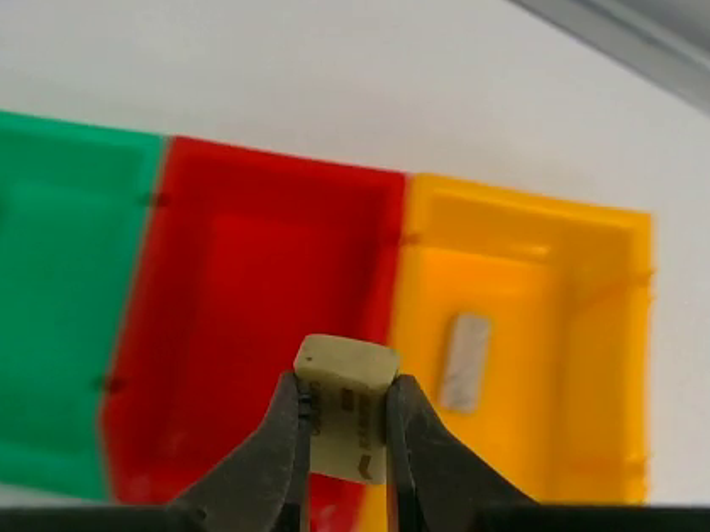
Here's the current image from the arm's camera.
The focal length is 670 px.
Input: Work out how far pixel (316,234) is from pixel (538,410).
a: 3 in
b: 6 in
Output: b: 6 in
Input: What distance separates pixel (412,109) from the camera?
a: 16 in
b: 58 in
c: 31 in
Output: a: 16 in
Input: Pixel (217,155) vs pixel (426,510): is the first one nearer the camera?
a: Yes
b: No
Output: b: No
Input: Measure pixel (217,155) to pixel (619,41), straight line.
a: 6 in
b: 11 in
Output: b: 11 in
